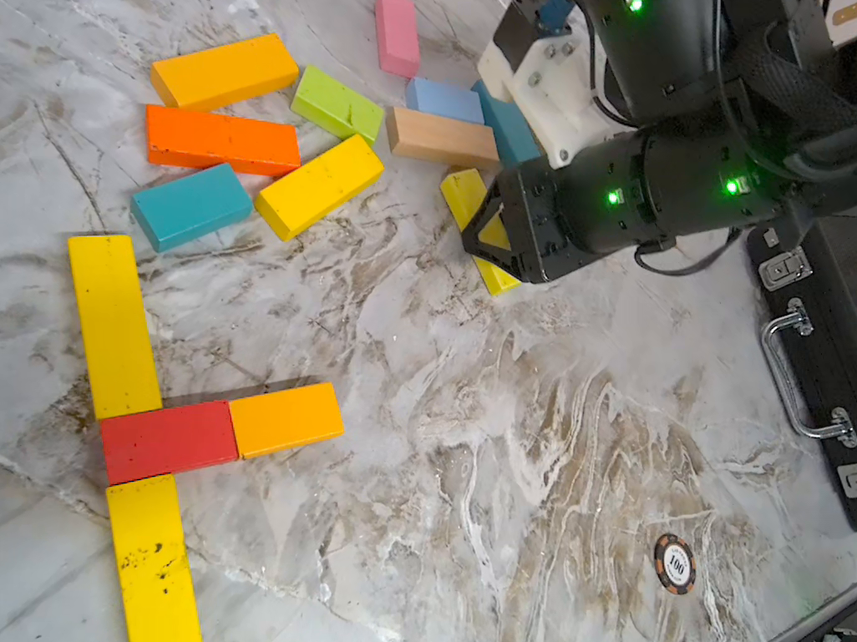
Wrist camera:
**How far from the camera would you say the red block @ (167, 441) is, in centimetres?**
27.6 centimetres

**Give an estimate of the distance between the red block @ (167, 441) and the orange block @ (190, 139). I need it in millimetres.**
166 millimetres

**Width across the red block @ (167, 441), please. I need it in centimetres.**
3.0 centimetres

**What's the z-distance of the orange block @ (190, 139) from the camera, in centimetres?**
32.7 centimetres

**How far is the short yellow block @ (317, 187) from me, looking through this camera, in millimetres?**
355 millimetres

